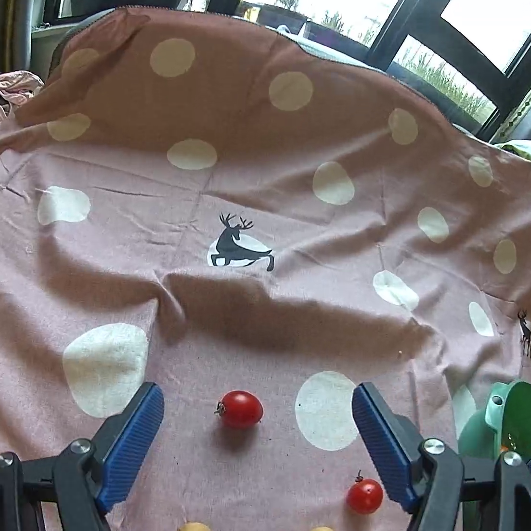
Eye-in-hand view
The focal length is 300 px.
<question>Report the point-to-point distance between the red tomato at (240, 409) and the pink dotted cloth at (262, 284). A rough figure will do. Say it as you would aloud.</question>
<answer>one hundred millimetres</answer>
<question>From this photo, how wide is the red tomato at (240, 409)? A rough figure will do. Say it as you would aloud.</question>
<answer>twenty-nine millimetres</answer>
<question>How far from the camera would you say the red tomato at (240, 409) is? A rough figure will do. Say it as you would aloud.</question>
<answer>one hundred ninety-three millimetres</answer>
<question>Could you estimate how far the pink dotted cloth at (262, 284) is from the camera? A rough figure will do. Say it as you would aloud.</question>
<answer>two hundred thirty-seven millimetres</answer>
